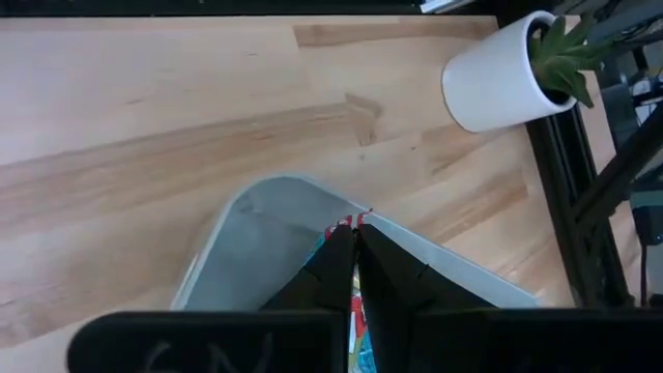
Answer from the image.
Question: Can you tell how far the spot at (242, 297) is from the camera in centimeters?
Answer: 18.4 cm

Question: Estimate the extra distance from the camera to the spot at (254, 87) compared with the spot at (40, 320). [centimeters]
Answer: 6.0 cm

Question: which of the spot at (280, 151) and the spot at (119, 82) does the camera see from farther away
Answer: the spot at (280, 151)

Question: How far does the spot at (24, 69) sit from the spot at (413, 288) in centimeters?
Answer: 19.2 cm

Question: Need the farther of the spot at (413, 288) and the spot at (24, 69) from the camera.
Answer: the spot at (24, 69)

